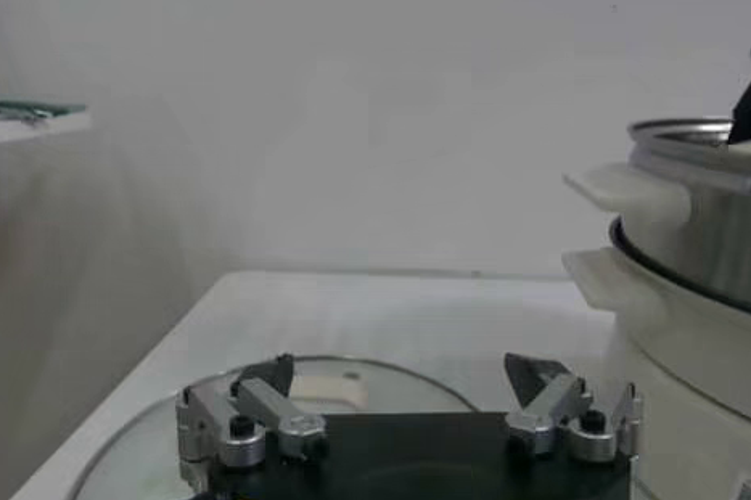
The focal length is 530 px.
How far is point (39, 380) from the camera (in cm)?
80.8
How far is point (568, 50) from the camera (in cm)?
59.8
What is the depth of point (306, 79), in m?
0.64
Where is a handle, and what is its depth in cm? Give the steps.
Location: (619, 188)
Opposite edges: (575, 174), (689, 217)
Span in the image = sqrt((689 - 575)**2 + (217 - 174)**2) = 122 px
Physical span ~ 7.1 cm
Depth = focal length * physical span / span in the image = 530 * 7.1 / 122 = 30.8 cm
